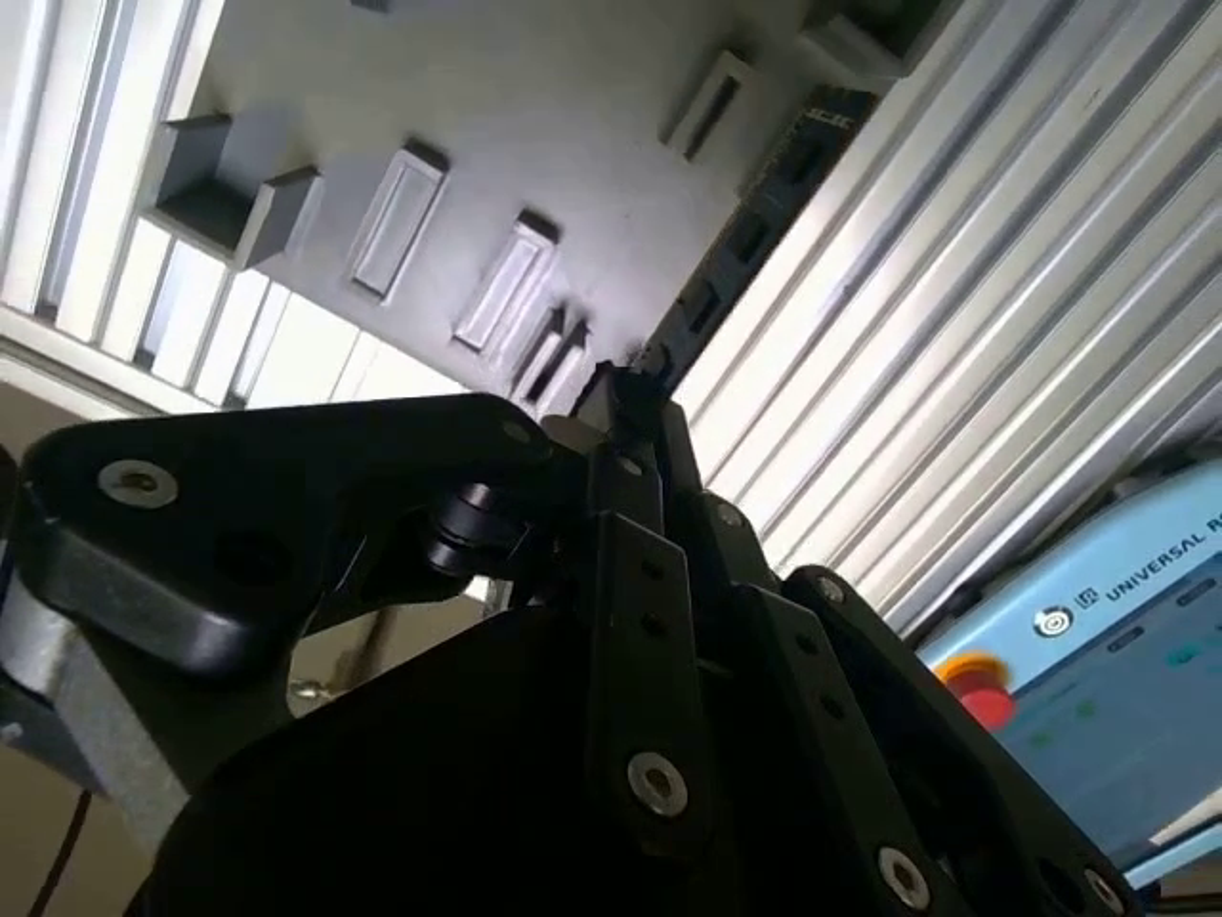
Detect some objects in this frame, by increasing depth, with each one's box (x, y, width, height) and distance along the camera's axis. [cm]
- gray rectangular block: [663, 50, 91, 112], 25.2 cm
- gray rectangular block: [348, 145, 99, 159], 27.4 cm
- gray rectangular block: [454, 212, 105, 145], 28.5 cm

